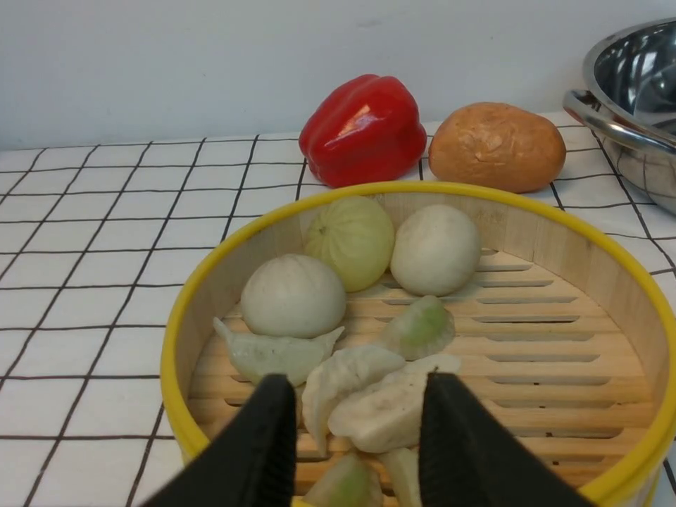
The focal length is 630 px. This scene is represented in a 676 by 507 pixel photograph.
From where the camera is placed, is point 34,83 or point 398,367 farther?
point 34,83

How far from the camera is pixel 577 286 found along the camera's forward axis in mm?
347

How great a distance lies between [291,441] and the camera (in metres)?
0.103

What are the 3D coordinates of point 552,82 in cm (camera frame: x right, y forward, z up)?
(18.1, 54.0, 14.5)

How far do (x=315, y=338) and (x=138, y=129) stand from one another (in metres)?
0.323

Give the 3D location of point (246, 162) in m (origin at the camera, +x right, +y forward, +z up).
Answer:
(-0.074, 0.517, 0.074)

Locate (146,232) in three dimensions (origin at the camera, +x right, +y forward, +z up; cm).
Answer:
(-13.2, 44.3, 1.4)

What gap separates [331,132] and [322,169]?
28mm

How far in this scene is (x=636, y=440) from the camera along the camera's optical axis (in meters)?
0.262

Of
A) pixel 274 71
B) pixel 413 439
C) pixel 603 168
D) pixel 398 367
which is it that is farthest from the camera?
pixel 274 71

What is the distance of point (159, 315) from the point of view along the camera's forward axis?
372 millimetres

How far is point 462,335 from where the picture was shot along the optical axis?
12.81 inches

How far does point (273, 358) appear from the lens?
0.304 meters

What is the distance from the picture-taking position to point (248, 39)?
51.1 centimetres

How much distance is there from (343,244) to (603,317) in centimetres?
14.0

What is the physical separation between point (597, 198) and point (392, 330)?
21.1 centimetres

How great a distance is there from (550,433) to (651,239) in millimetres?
184

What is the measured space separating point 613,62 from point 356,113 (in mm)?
197

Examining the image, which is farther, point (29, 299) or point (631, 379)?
point (29, 299)

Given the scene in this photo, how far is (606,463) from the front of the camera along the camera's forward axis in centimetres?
25.6

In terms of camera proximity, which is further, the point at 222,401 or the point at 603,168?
the point at 603,168

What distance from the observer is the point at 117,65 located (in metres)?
0.522

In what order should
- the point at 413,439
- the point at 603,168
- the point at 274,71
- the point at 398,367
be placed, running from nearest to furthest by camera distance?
the point at 413,439 < the point at 398,367 < the point at 603,168 < the point at 274,71
